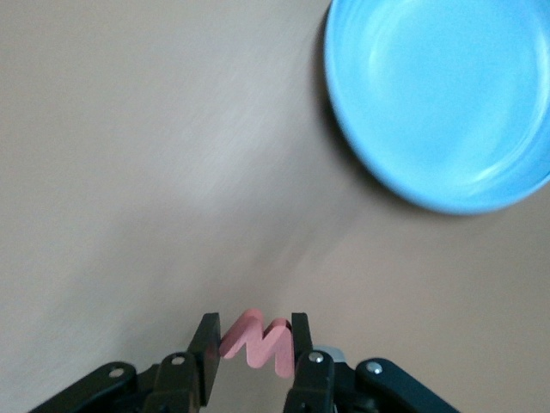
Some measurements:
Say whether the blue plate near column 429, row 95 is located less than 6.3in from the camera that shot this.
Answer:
No
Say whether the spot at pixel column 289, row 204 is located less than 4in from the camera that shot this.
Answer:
No
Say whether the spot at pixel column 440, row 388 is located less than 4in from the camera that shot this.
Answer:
No
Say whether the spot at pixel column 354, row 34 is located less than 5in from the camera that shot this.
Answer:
No
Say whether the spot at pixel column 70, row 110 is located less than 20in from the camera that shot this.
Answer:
Yes
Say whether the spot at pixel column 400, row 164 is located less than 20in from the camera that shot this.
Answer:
Yes
